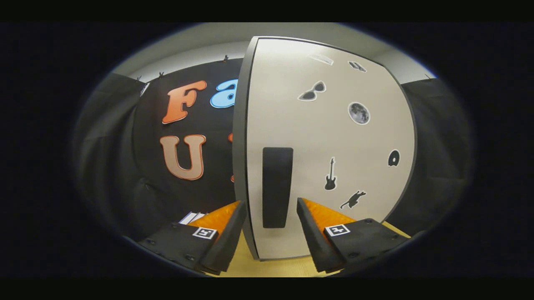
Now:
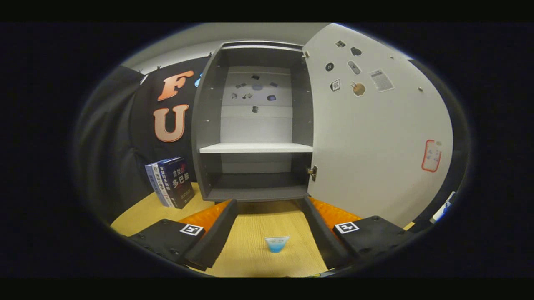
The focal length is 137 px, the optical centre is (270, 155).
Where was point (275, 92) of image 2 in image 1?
hidden
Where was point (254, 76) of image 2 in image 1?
hidden
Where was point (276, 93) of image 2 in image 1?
hidden
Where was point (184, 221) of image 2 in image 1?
on the gripper
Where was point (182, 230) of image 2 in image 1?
on the gripper
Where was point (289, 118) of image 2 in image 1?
hidden
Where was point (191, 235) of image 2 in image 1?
on the gripper
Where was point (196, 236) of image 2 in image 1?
on the gripper
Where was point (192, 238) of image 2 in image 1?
on the gripper
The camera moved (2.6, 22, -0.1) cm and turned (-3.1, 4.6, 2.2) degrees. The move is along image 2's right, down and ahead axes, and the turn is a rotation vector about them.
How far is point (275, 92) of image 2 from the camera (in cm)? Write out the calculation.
In image 1: hidden, so can't triangulate
Depth ≈ 65.1 cm
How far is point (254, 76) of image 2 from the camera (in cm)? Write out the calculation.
In image 1: hidden, so can't triangulate
Depth ≈ 61.5 cm
